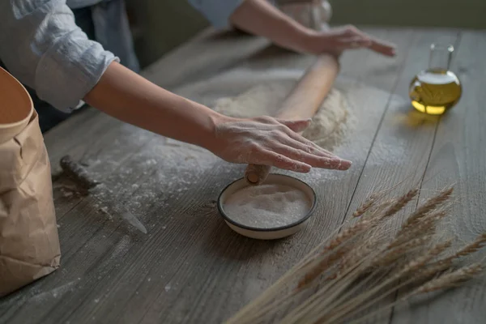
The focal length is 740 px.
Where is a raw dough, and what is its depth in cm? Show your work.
Location: (271, 100)
Endpoints: (219, 98), (346, 122)
Span in pixels = √((346 - 219)² + (122 - 98)²) = 129 px
Physical span ≈ 24.3 cm
Depth = focal length · physical span / span in pixels = 740 · 24.3 / 129 = 139.4 cm
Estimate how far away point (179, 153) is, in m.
1.305
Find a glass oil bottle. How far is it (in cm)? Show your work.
Location: (436, 83)
Endpoints: (429, 114), (445, 44)
Span in pixels = √((445 - 429)² + (114 - 44)²) = 72 px
Physical span ≈ 13.2 cm
Depth = focal length · physical span / span in pixels = 740 · 13.2 / 72 = 135.7 cm
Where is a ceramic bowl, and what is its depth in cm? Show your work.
Location: (267, 230)
Endpoints: (219, 213), (315, 205)
Span in pixels = √((315 - 219)² + (213 - 205)²) = 96 px
Physical span ≈ 13.5 cm
Depth = focal length · physical span / span in pixels = 740 · 13.5 / 96 = 104.1 cm
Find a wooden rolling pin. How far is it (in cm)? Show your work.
Location: (301, 103)
Endpoints: (248, 182), (334, 56)
Span in pixels = √((334 - 248)² + (182 - 56)²) = 153 px
Physical span ≈ 27.8 cm
Depth = focal length · physical span / span in pixels = 740 · 27.8 / 153 = 134.5 cm
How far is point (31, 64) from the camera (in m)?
1.131
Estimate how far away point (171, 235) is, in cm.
109.4
